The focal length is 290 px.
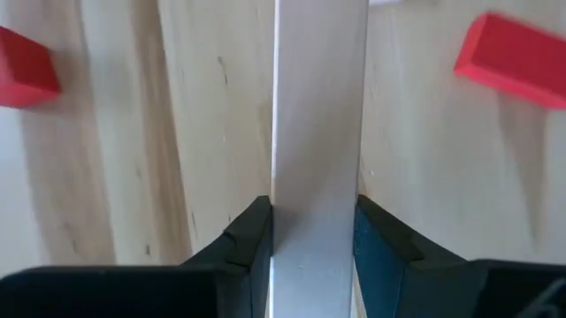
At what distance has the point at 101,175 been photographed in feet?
0.528

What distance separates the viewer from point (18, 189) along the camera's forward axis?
16.2cm

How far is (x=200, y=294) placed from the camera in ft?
0.116

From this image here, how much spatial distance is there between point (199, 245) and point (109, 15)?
0.457 feet

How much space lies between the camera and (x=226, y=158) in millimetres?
160

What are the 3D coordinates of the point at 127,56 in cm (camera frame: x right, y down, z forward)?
(-8.8, -5.9, 16.0)

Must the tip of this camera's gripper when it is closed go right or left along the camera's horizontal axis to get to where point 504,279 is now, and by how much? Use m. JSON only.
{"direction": "right", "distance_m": 0.021}

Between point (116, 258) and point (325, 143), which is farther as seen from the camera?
point (116, 258)

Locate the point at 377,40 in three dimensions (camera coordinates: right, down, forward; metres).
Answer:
(0.051, -0.067, 0.158)

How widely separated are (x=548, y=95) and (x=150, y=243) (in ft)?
0.741

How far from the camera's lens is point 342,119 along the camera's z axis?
0.317 ft

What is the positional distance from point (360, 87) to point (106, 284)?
0.089 m

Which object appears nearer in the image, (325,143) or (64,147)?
(325,143)

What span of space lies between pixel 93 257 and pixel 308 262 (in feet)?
0.442

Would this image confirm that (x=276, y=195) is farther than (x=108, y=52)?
No

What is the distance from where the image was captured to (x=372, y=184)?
0.521 feet

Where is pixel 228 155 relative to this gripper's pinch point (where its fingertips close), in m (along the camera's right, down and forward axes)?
(-0.041, -0.022, 0.050)

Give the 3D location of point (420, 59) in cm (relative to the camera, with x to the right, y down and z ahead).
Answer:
(7.5, -5.6, 15.8)

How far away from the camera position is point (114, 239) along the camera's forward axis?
0.161 meters

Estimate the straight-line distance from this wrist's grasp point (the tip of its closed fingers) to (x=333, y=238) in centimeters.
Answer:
1.6

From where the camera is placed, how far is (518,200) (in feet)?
0.518

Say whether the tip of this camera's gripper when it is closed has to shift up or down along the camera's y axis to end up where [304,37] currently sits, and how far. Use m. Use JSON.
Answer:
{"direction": "up", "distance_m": 0.060}

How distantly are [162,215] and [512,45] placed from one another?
204 millimetres

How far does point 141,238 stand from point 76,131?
7.2 cm

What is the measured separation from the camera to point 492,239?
0.158 metres
